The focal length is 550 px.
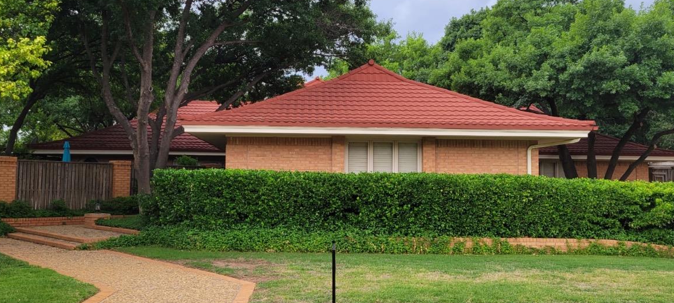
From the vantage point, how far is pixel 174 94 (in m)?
16.1

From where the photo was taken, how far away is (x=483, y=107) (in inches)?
551

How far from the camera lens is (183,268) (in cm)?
929

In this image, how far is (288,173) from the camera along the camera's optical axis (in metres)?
11.8

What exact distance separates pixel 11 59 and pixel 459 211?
10.3 meters

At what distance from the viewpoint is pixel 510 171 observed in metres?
13.7

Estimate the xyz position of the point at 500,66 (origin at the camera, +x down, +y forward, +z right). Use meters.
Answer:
(-2.99, 19.17, 5.72)

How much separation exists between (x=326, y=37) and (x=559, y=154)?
9889 millimetres

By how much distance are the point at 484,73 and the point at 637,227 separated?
30.6 feet

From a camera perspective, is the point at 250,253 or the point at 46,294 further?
the point at 250,253

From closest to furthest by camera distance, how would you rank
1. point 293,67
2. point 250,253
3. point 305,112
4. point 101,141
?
point 250,253 → point 305,112 → point 293,67 → point 101,141

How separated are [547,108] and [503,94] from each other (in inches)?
133

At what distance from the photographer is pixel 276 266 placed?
936 cm

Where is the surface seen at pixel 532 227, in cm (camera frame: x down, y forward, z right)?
(163, 1178, 418)

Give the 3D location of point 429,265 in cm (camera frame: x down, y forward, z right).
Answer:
(196, 950, 159)

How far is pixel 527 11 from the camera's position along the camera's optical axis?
2377 centimetres

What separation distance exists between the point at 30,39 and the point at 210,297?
34.6 feet

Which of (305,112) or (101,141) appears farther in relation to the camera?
(101,141)

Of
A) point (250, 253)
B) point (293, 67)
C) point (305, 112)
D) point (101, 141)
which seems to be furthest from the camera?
point (101, 141)

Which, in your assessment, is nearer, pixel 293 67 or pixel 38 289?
pixel 38 289

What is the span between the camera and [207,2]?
55.0 ft

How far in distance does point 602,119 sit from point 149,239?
20318 millimetres

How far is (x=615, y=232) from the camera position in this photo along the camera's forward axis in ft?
39.0
